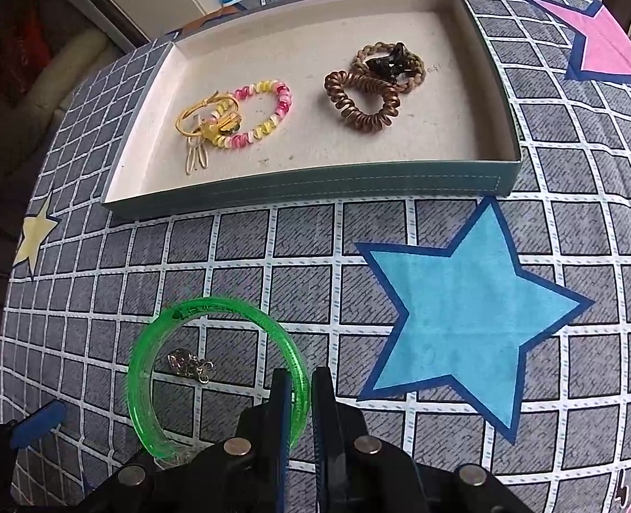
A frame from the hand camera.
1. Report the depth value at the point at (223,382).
19.1 cm
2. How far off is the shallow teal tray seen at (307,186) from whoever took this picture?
19.5 cm
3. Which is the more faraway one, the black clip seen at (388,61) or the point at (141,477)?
the black clip seen at (388,61)
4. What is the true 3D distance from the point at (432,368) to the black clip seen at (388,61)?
19.7 cm
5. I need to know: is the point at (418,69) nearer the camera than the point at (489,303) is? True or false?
false
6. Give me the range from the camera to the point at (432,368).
16.0 cm
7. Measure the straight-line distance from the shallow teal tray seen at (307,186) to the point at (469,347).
12.4 cm
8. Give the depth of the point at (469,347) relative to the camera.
15.8 cm
